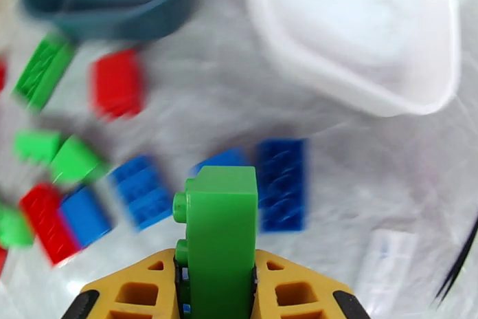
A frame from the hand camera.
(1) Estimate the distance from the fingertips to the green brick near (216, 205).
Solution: Distance is 3.2 centimeters.
